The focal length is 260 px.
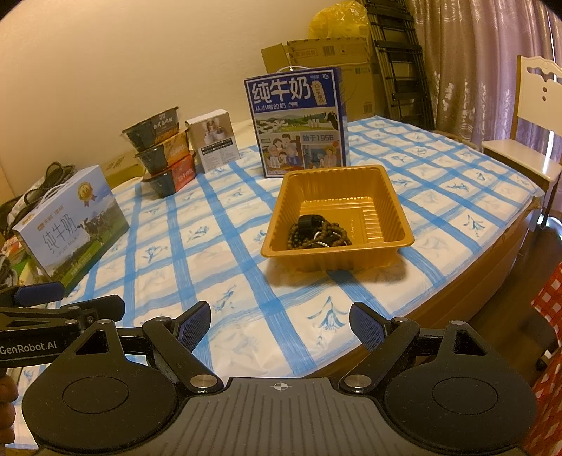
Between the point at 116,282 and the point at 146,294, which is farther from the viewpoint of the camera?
the point at 116,282

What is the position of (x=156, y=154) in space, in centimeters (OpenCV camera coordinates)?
(-36.7, -26.1, 68.7)

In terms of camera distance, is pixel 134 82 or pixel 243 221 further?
pixel 134 82

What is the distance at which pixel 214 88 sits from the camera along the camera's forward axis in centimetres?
120.3

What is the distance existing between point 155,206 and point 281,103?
463 millimetres

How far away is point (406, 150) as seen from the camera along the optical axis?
0.728m

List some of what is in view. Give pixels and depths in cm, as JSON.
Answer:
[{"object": "orange plastic tray", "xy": [397, 207], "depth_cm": 38.5}]

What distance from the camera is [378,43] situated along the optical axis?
1.189m

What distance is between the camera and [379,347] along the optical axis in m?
0.072

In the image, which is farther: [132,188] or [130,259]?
[132,188]

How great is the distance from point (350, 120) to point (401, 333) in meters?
1.155

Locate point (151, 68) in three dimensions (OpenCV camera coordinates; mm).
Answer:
(-655, -889, 1007)

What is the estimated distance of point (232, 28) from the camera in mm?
1042

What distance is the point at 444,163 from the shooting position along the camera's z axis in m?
0.625

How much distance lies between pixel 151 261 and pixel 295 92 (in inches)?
19.35

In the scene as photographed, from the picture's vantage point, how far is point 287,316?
34.2cm

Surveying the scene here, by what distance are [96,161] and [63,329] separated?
1447 mm

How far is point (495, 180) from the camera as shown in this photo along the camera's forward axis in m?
0.515
